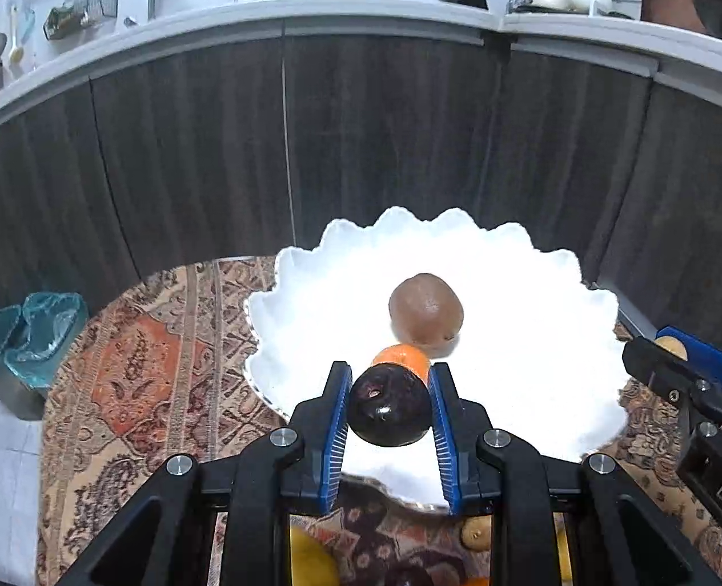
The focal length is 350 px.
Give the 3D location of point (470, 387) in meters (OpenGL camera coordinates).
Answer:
(0.083, -0.073, -0.254)

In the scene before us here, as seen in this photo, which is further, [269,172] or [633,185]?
[269,172]

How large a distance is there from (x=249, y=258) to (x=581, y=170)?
1.631ft

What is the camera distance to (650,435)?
0.646ft

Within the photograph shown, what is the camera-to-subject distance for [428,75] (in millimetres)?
584

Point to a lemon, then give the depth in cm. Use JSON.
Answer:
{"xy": [311, 574], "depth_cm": 12.3}

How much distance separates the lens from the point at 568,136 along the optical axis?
0.454 m

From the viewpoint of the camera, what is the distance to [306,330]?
0.276 metres

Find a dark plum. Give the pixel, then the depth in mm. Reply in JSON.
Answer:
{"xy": [409, 584], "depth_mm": 134}

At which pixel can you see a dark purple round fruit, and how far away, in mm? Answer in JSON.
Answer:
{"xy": [390, 409], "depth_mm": 99}

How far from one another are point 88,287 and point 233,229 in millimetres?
444

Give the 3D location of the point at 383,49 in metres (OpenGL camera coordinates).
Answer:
(0.033, 0.452, -0.540)

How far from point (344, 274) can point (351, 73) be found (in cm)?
45.9

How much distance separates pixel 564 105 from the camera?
0.442 meters

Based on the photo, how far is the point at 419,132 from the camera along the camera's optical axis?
0.660 meters

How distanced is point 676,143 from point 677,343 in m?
0.339

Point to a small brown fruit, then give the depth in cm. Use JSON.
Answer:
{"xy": [477, 531], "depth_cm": 15.8}

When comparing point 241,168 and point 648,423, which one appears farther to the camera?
point 241,168

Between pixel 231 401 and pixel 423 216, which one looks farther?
pixel 423 216

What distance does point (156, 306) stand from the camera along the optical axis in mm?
328

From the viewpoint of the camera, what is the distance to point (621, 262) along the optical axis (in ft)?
1.331

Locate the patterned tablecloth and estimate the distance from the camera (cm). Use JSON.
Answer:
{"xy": [125, 386], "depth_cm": 24.8}

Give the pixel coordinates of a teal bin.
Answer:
(22, 346)
